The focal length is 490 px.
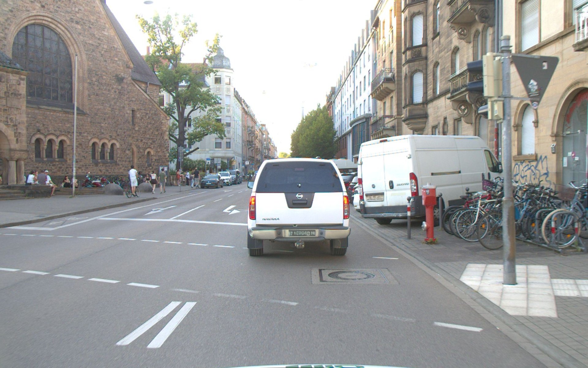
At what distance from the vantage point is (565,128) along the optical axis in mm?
16515

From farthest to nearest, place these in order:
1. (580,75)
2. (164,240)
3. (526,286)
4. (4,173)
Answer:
(4,173)
(580,75)
(164,240)
(526,286)

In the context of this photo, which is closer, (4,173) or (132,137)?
(4,173)

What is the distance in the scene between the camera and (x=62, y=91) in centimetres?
3925

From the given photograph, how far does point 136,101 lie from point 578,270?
149 feet

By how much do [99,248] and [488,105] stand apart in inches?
305

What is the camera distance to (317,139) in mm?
79852

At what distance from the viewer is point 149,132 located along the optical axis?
4916 centimetres

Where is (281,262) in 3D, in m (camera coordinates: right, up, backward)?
(-0.29, -1.33, -8.44)

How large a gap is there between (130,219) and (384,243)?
32.1 ft

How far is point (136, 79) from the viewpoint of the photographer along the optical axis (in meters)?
51.4

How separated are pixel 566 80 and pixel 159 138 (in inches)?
1636

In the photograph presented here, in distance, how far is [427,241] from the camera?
10648mm

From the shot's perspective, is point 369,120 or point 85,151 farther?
point 369,120

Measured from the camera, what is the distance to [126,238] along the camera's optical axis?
11.7 metres

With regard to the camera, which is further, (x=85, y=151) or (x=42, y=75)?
(x=85, y=151)

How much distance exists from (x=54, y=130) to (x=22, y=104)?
10.6m

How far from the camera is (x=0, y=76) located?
26505 mm

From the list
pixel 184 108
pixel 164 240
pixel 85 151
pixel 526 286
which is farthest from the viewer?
pixel 184 108

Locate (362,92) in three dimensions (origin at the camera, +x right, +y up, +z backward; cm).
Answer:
(802, 1072, -6260)

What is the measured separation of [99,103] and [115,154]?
176 inches

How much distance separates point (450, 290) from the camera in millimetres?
6524

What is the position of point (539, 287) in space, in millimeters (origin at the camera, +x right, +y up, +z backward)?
(3117, -1308, -6394)
